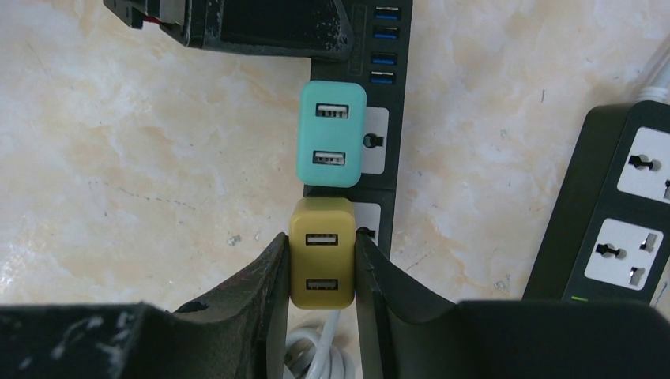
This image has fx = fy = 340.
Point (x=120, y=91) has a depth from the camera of 8.0 inches.
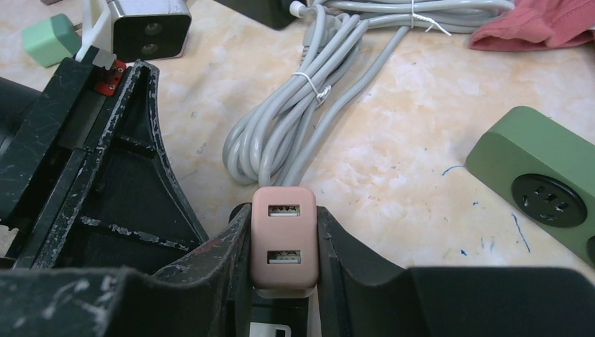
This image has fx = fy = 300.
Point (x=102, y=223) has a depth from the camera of 4.6 inches.
